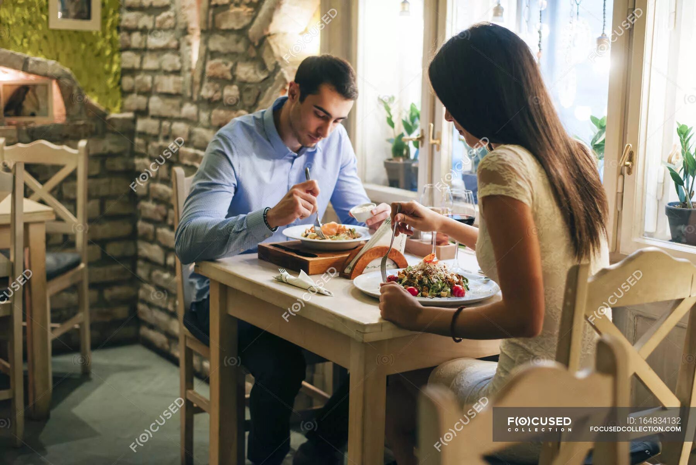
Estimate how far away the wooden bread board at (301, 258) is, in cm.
185.5
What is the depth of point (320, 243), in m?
1.933
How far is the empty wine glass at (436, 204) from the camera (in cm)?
190.4
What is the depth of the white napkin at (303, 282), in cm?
165.1
